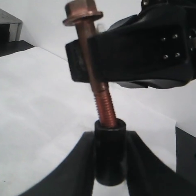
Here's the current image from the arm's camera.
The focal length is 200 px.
**Which is at a greater distance from the camera, the sleeve at column 109, row 156 or the surface at column 9, row 83? Format: JSON**
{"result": "surface at column 9, row 83"}

**So how far is the sleeve at column 109, row 156 from the surface at column 56, row 57 in centimeters? Format: JSON**
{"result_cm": 66.8}

**How far away from the viewer does the surface at column 176, row 186 sit in centimeters? Format: JSON**
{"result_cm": 6.5}

**Can you tell how far the surface at column 56, row 57 is from the camera in centimeters? Format: JSON**
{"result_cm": 73.0}

**Need depth of the surface at column 54, row 125 from the camera. Answer in centimeters. Format: JSON**
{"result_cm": 46.5}

**Which is the more faraway one, the surface at column 182, row 112 or the surface at column 40, row 128? Format: JSON**
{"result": "surface at column 182, row 112"}

**So how far away from us is the surface at column 7, row 20 in this picture in centimeters? Format: JSON**
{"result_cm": 68.8}

**how far apart the surface at column 40, row 128 and the surface at column 176, row 186
Answer in centimeters. Format: JSON**
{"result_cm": 40.9}

